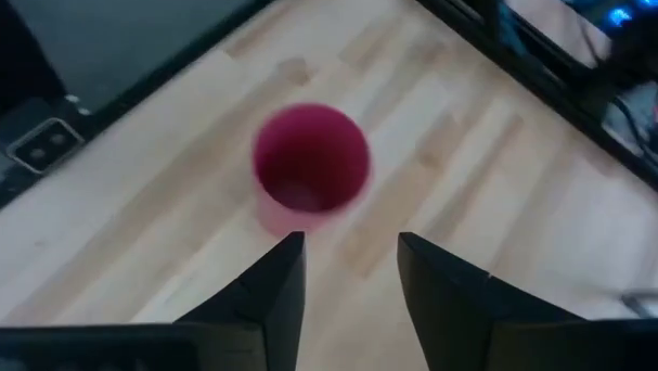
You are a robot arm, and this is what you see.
Operator: Hey, which is nearer the camera, the surface at column 580, row 180 or the magenta tumbler @ column 310, row 164?
Robot: the magenta tumbler @ column 310, row 164
Operator: need distance the magenta tumbler @ column 310, row 164 to the surface at column 128, row 250
Report lengths in mm.
Robot: about 173 millimeters
Operator: Does the camera see the surface at column 606, row 130 at a greater distance than the surface at column 160, row 288?
Robot: yes
Operator: Is the surface at column 260, row 103 or the surface at column 657, row 224 the nearer one?
Robot: the surface at column 260, row 103
Operator: Compute the norm of the vector from the surface at column 397, row 276 to the surface at column 160, row 288. Report lengths in mm.
Robot: about 213 millimeters
Operator: From where this photo was taken, how far away is the surface at column 397, row 276 in mm?
Robot: about 340 millimeters
